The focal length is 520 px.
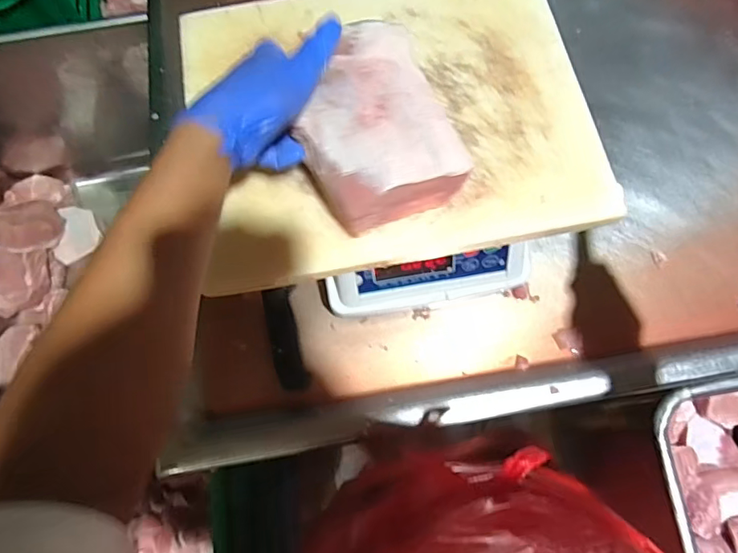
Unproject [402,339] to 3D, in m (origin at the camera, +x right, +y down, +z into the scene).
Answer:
(0.040, 0.072, 0.610)

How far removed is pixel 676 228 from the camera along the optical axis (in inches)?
25.45

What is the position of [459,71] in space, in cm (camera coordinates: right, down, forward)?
(9.1, -20.5, 49.4)

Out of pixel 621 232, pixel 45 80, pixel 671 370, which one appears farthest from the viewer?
pixel 45 80

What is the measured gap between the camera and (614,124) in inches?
26.74

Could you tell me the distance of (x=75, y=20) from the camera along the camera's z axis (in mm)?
1074

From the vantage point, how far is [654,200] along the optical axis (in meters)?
0.658

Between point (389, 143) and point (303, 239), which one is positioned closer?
point (389, 143)

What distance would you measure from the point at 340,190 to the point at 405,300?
19.4 centimetres

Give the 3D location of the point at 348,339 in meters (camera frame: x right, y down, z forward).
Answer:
(-0.022, 0.070, 0.605)

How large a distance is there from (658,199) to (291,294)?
48.6 centimetres

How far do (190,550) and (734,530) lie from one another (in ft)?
3.173

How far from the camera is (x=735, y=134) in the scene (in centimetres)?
68.2

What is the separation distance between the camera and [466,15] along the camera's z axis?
0.507m

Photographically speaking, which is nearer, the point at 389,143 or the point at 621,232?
the point at 389,143

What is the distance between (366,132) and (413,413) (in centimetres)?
31.1

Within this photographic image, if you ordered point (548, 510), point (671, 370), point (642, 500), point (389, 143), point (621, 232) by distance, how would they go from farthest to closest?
point (642, 500) → point (621, 232) → point (671, 370) → point (389, 143) → point (548, 510)

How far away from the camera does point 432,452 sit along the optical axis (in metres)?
1.274

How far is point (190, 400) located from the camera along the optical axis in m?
0.574

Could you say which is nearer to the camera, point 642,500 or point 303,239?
point 303,239

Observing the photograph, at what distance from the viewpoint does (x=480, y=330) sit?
615 mm

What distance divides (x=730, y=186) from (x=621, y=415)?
0.424 metres

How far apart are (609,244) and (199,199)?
521 millimetres
